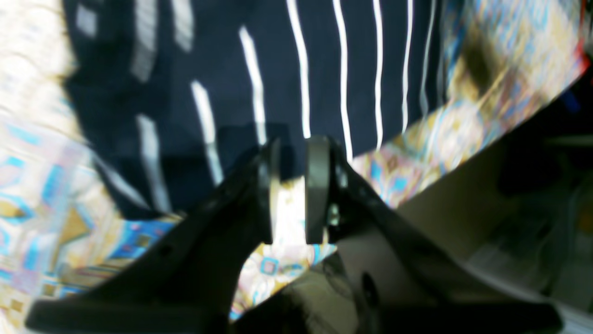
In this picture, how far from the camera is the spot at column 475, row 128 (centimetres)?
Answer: 27.8
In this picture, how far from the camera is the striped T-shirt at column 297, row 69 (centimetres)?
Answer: 18.6
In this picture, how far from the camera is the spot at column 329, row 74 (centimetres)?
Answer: 19.7
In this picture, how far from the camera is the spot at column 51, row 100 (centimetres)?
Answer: 12.9
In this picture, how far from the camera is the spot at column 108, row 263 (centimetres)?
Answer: 14.8
